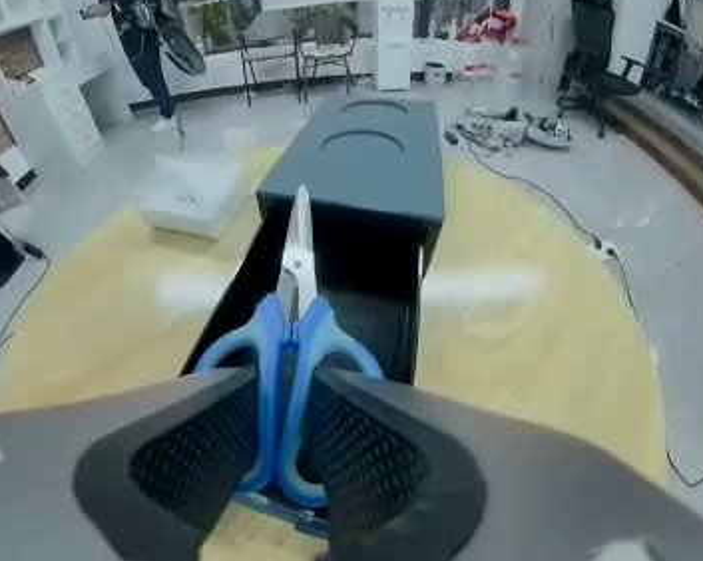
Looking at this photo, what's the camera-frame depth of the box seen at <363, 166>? 24.2 centimetres
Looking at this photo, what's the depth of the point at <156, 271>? 24.4 centimetres
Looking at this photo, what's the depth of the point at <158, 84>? 171.2 centimetres
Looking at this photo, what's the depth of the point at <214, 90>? 230.2 centimetres
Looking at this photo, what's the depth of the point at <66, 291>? 21.9 centimetres
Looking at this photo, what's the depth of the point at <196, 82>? 220.1 centimetres
